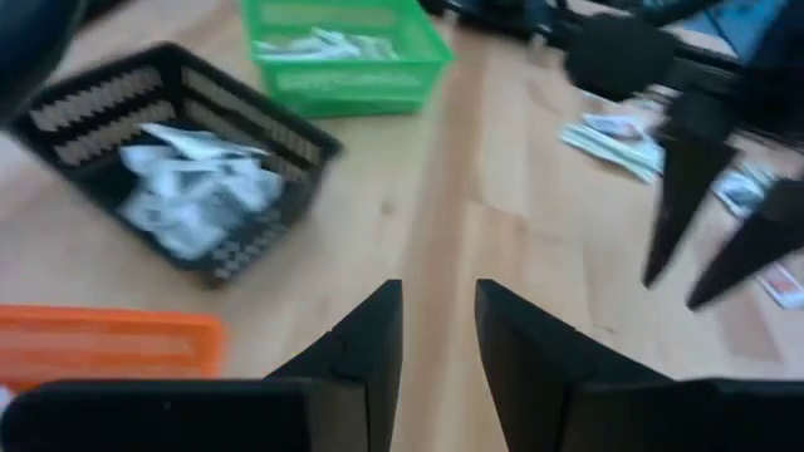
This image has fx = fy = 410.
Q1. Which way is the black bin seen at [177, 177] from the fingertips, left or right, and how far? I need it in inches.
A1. My estimate is 5.5 inches left.

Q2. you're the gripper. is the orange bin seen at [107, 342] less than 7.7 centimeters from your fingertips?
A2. No.

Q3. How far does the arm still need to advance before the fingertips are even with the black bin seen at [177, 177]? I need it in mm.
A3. Roughly 128 millimeters.

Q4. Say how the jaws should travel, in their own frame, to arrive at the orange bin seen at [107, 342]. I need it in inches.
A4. The gripper should go 5.1 inches left, 1.6 inches down and 1.5 inches forward.

